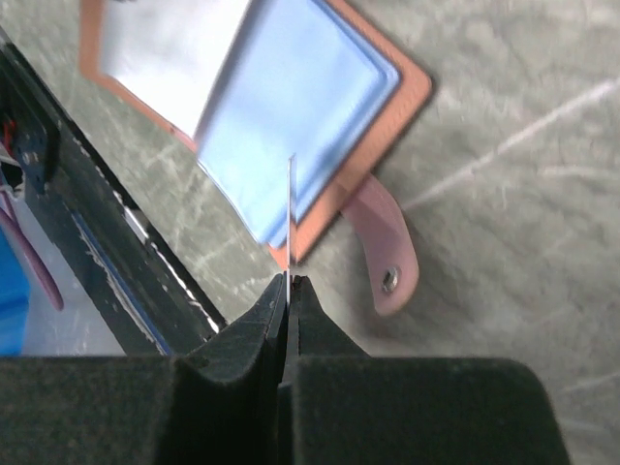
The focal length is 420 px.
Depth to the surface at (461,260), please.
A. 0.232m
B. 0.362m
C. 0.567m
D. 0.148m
D
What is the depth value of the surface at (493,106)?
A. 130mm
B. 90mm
A
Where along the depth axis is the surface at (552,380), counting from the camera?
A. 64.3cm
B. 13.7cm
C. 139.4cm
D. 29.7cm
B
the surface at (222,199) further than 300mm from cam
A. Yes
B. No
B
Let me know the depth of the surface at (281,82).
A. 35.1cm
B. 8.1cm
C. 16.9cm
C
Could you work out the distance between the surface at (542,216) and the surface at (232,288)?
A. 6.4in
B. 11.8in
A
